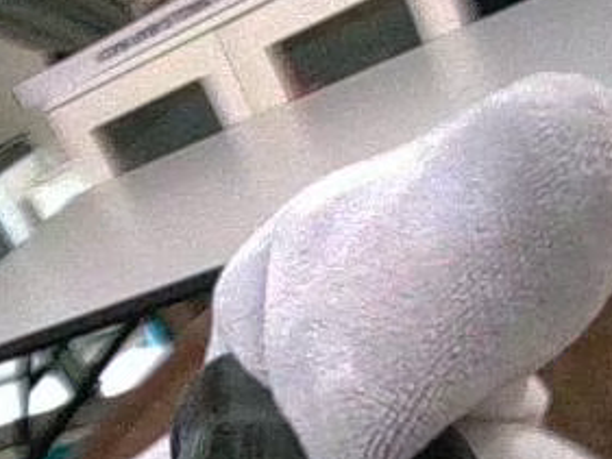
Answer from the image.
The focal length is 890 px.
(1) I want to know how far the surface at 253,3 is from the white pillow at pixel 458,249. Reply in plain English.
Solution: The estimated distance from the white pillow at pixel 458,249 to the surface at 253,3 is 52.7 in.
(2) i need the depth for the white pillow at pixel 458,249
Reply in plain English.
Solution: The image puts the white pillow at pixel 458,249 at a depth of 3.1 in.
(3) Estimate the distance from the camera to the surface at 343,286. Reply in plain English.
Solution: Seen from the camera, the surface at 343,286 lies at a depth of 3.2 in.
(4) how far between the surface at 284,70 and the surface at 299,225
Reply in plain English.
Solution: A straight line from the surface at 284,70 to the surface at 299,225 would be 52.4 in long.
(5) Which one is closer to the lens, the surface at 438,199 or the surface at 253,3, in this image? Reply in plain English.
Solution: Of the surface at 438,199 and the surface at 253,3, the lower depth value goes to the surface at 438,199.
